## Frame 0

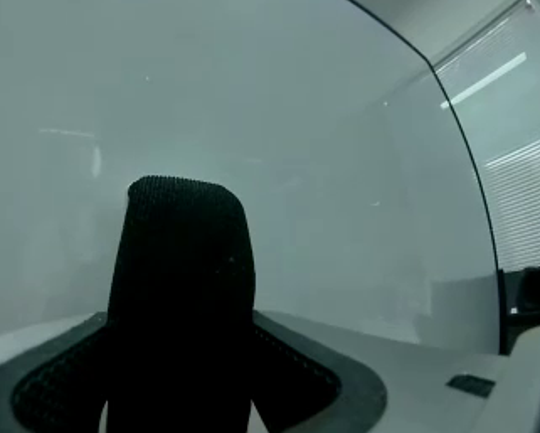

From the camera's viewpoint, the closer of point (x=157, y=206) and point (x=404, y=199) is point (x=157, y=206).
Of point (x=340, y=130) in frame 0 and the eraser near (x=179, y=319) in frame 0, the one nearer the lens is the eraser near (x=179, y=319) in frame 0.
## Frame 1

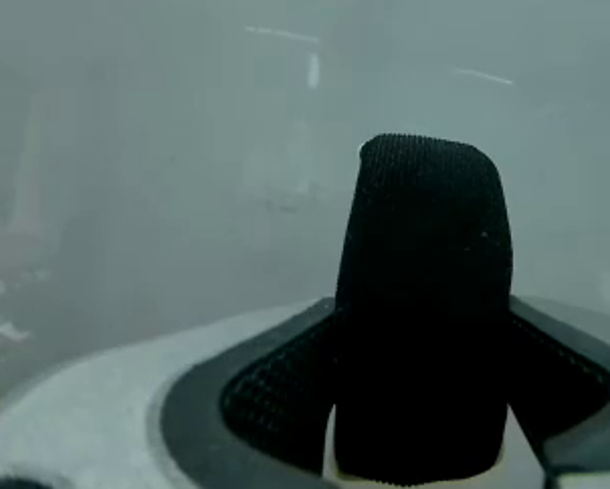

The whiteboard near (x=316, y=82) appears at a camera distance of one hundred eighty-seven millimetres.
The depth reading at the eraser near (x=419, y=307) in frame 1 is one hundred one millimetres.
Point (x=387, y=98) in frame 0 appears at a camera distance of three hundred twenty-eight millimetres.
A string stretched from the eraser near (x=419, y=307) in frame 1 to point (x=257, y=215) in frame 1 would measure one hundred twenty-five millimetres.
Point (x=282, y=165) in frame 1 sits one hundred ninety-five millimetres from the camera.
